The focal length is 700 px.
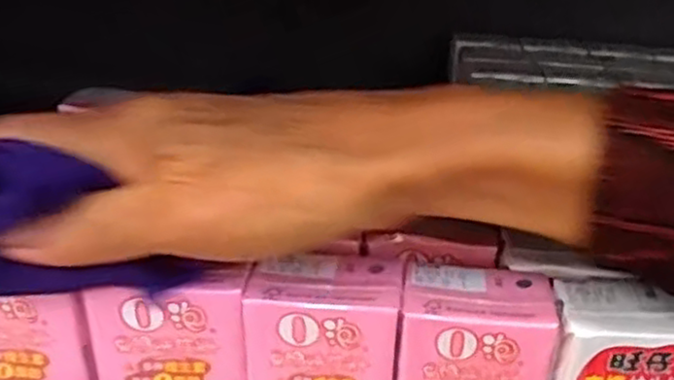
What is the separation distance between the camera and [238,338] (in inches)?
9.31

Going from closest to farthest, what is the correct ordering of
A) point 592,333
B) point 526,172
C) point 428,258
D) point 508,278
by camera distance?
1. point 526,172
2. point 592,333
3. point 508,278
4. point 428,258

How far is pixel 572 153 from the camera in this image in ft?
0.586

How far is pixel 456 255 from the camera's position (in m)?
0.259

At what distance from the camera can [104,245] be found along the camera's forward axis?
0.209 meters

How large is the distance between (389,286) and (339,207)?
0.157 ft

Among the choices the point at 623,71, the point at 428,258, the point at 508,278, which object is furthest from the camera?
the point at 623,71

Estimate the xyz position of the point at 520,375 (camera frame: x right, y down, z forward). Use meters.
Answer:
(0.060, 0.061, 0.224)

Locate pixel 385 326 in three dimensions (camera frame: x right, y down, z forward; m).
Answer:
(0.016, 0.044, 0.225)

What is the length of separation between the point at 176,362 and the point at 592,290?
0.143 meters

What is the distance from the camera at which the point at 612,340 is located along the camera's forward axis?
212mm

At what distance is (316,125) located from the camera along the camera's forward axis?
198 millimetres

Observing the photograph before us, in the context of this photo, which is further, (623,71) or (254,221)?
(623,71)

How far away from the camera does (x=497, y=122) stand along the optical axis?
0.187m

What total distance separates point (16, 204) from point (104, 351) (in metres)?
0.065

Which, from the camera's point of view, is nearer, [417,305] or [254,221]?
[254,221]

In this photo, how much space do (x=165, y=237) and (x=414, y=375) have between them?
9.1cm

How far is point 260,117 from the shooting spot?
202 millimetres

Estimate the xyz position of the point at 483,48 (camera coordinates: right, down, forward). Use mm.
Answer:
(106, -102, 500)

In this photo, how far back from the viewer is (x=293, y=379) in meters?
0.239

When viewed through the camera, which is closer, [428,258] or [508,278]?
[508,278]

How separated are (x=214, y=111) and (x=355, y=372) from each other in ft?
0.317
